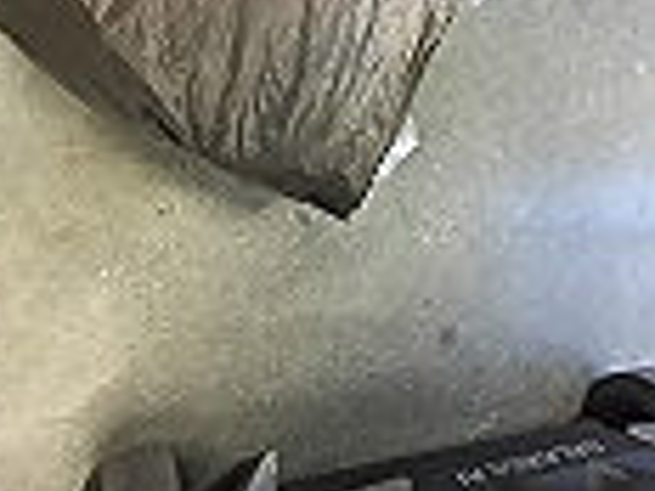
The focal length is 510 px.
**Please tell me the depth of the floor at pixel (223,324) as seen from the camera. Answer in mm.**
472 millimetres

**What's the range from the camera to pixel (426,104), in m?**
0.549 metres

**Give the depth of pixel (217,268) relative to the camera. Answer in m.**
0.467 metres

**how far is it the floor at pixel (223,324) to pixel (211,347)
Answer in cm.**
2.2 centimetres

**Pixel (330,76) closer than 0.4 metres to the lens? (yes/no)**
Yes

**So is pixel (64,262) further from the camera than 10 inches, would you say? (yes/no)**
Yes

